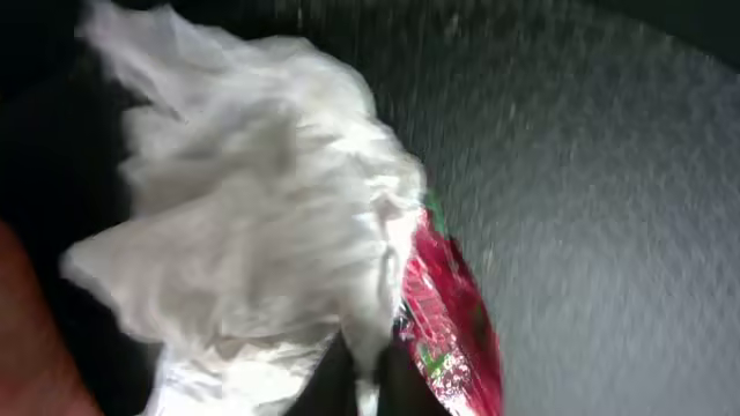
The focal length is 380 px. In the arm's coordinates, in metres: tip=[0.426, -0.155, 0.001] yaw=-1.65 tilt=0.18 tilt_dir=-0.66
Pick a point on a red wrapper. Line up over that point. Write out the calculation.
Red wrapper: pixel (445, 331)
Where the gripper would land: (367, 342)
Gap right in the image ≈ 0.020 m
Gap up in the image ≈ 0.002 m
Image right, in the arm's axes = (cos(yaw), sin(yaw)) = (cos(-1.65), sin(-1.65)) = (-0.079, -0.997)
Image up, in the arm's axes = (-sin(yaw), cos(yaw)) = (0.997, -0.079)
Move = gap right * image right + gap up * image up = 0.020 * (-0.079, -0.997) + 0.002 * (0.997, -0.079) = (0.000, -0.020) m
New position = tip + move = (0.426, -0.155) + (0.000, -0.020) = (0.426, -0.175) m
Distance to move = sqrt(0.000^2 + (-0.020)^2) = 0.02000 m
Lined up before the move (within 0.02 m)? 0.02000 >= 0.02, so no
